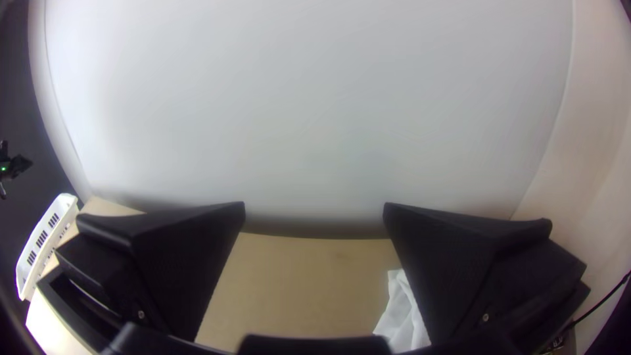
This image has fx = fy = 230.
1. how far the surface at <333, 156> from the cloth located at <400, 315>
~32.4 cm
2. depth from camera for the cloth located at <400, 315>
~25.8 cm
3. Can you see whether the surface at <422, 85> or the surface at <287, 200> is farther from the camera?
The surface at <287, 200>
